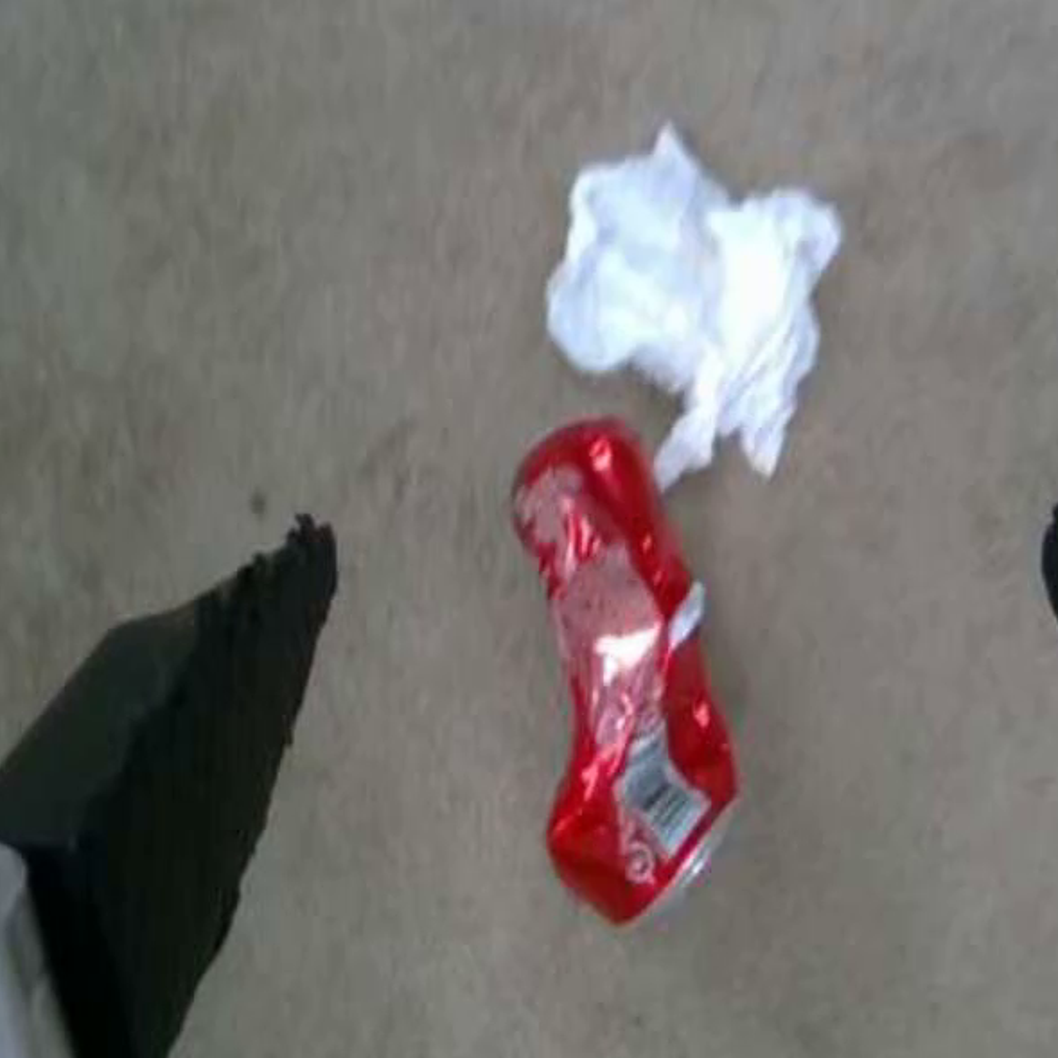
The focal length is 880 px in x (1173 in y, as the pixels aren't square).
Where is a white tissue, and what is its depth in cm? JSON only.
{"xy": [681, 281], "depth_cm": 33.4}
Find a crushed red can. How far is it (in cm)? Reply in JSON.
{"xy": [652, 784], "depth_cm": 28.4}
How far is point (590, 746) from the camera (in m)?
0.28
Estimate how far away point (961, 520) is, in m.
0.35
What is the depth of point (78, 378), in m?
0.35
